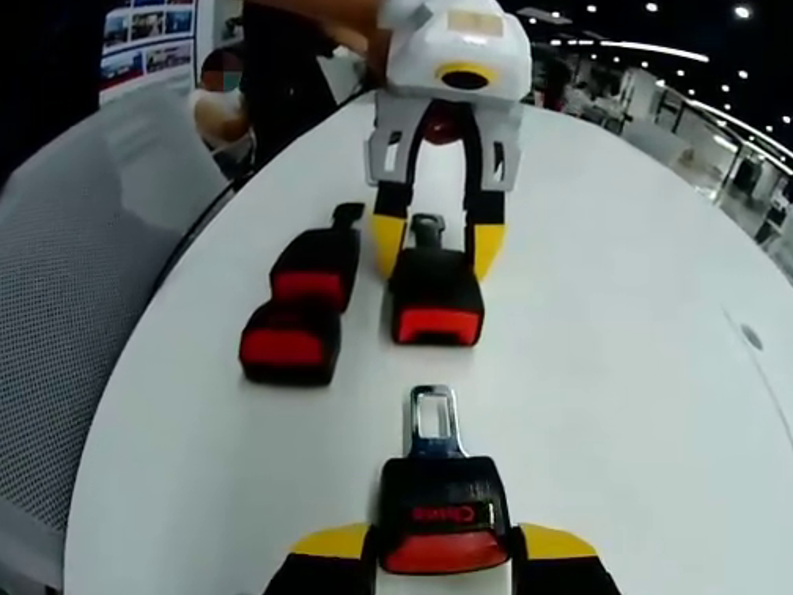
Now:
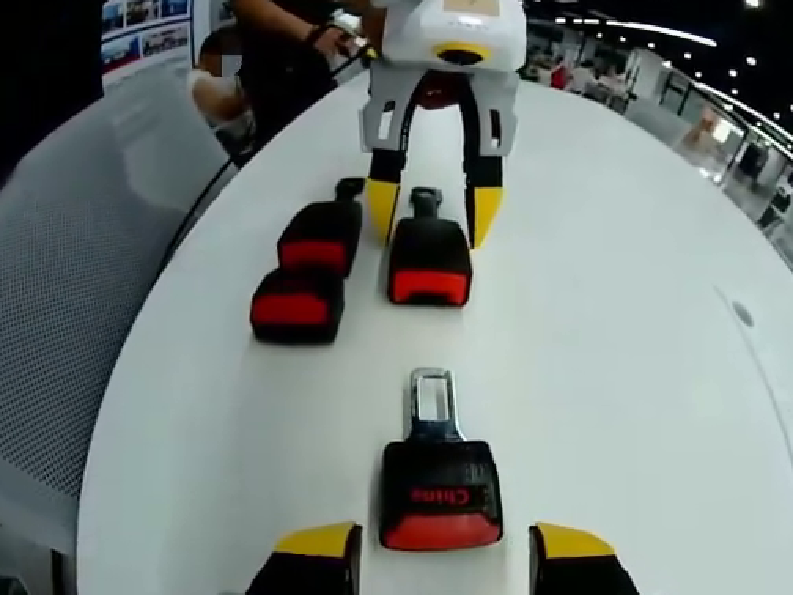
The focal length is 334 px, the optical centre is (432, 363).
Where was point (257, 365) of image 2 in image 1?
[249, 404]
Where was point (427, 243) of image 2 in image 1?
[431, 277]
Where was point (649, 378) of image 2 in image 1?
[663, 415]
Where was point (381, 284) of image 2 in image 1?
[384, 322]
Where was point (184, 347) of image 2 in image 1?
[172, 381]
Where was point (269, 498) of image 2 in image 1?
[262, 552]
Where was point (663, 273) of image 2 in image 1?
[672, 301]
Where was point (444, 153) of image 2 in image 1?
[447, 177]
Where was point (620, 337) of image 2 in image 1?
[633, 373]
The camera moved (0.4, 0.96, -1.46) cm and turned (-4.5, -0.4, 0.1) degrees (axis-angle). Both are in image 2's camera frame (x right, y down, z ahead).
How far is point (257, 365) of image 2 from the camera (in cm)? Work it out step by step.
Match in image 1: (249, 404)
Lens distortion: too large to triangulate
Depth by eye ≈ 17.6 cm
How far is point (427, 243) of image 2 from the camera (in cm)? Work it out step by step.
Match in image 1: (431, 277)
Lens distortion: small
With the camera's turn undone = (431, 277) rotated by (4.5, 0.4, -0.1) degrees = (433, 248)
Parallax in x = 433 - 427 = 6 px, too small to triangulate
Depth by eye ≈ 20.1 cm
